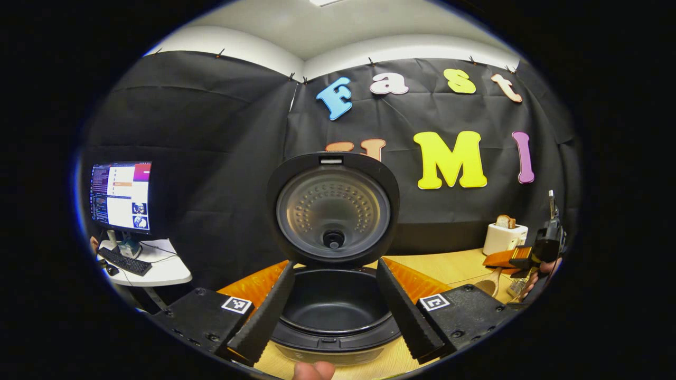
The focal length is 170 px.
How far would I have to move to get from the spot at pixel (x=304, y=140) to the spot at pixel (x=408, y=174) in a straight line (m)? 0.61 meters
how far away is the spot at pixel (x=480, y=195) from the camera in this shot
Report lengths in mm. 501 millimeters
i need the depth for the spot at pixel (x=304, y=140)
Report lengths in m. 0.92 meters
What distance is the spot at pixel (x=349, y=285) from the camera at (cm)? 28 centimeters
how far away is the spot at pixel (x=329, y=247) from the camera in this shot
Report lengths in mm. 282 millimeters
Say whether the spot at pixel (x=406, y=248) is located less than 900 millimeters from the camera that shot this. yes
